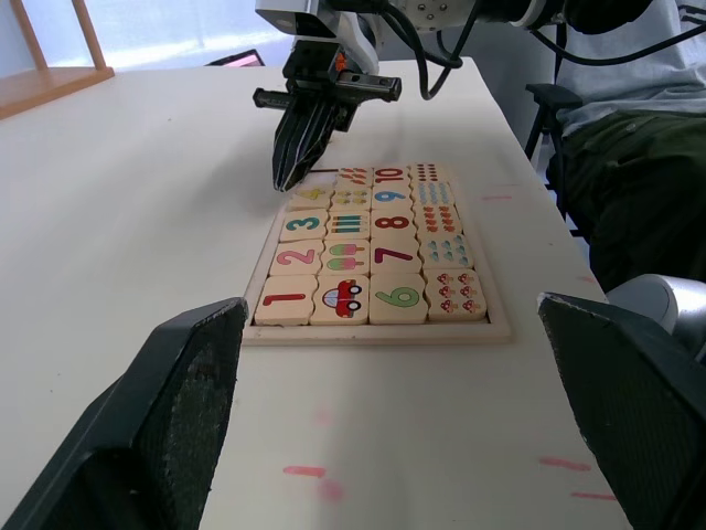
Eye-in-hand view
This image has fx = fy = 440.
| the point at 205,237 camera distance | 11.4 in |
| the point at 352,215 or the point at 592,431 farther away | the point at 352,215 |
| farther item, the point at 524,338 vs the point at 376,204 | the point at 376,204 |
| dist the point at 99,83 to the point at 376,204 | 26.6 in |
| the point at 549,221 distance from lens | 11.2 in |
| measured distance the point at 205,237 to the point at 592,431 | 10.2 in |
